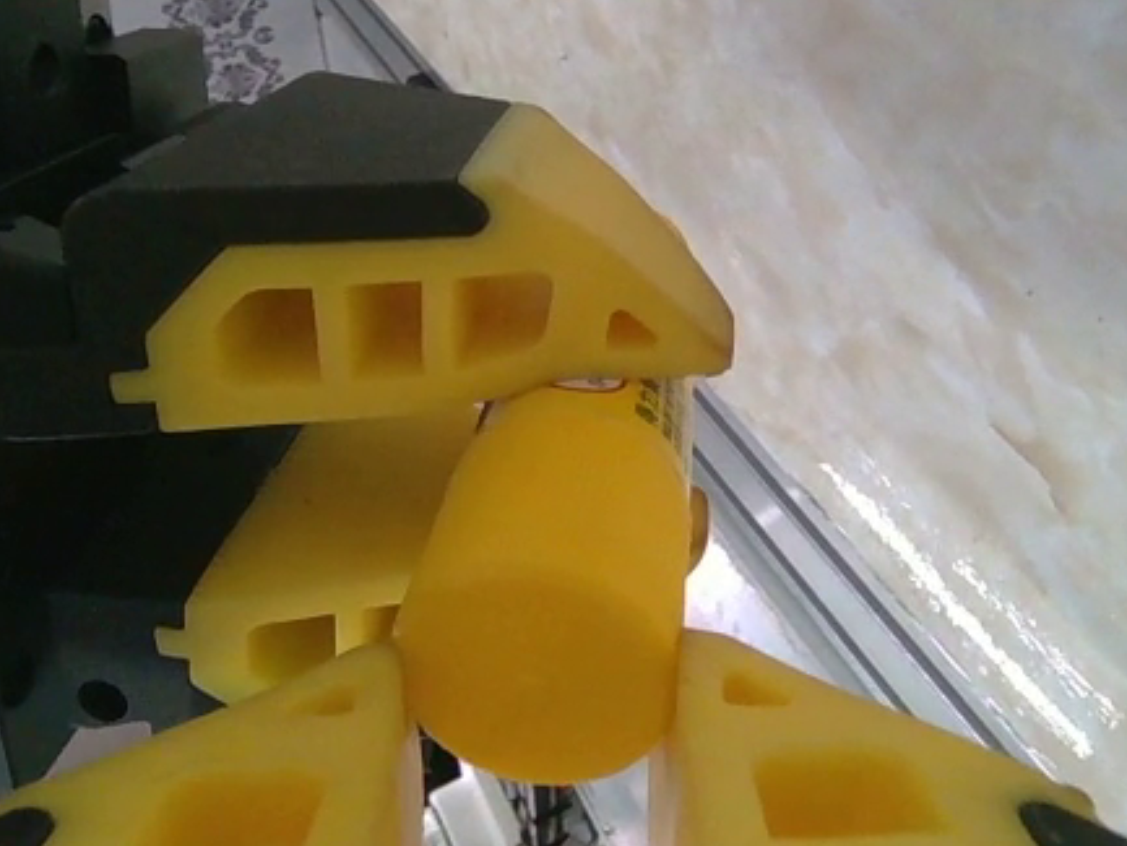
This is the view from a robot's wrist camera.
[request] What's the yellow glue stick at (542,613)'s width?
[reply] 0.023 m
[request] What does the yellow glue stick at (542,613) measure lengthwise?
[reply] 0.039 m
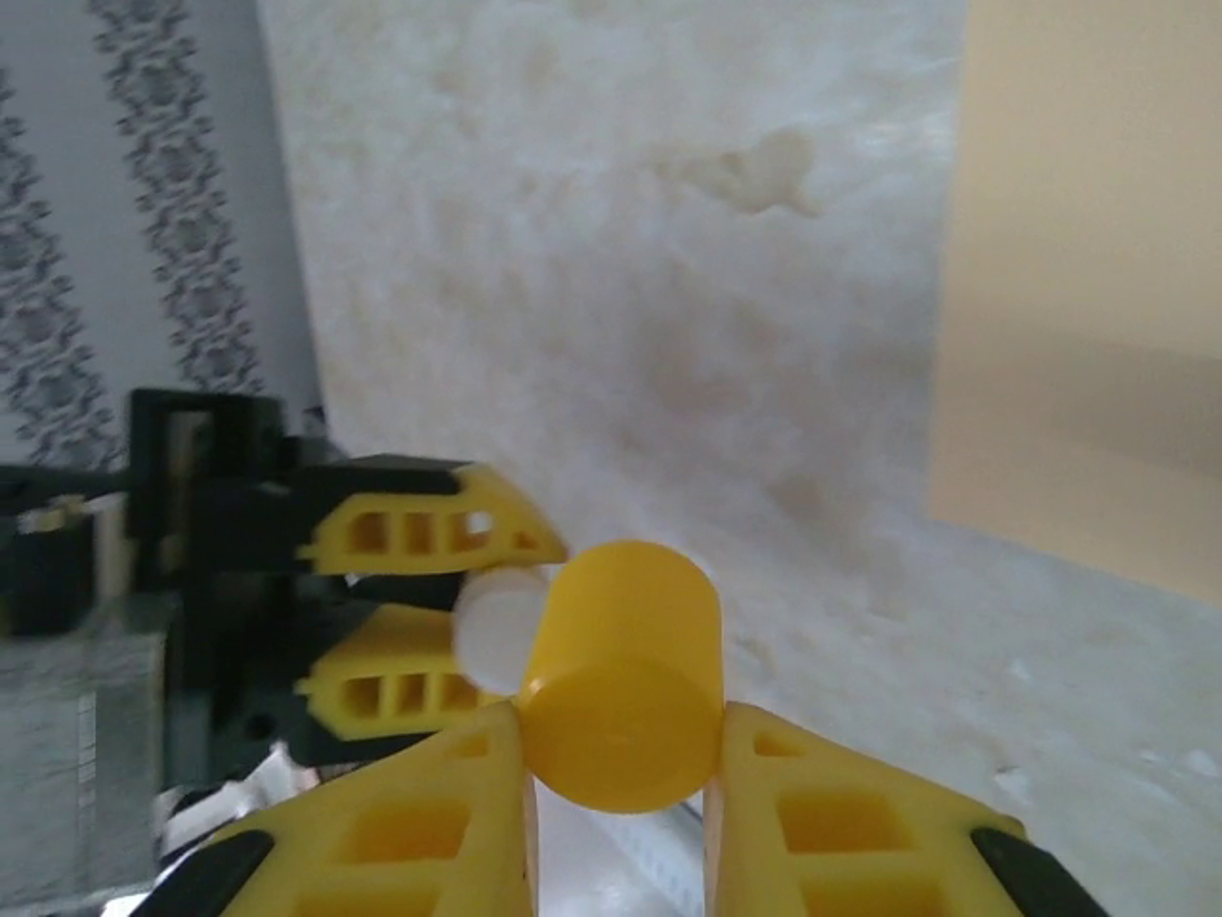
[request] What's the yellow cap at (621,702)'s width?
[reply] 0.023 m
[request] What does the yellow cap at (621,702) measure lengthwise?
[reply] 0.033 m
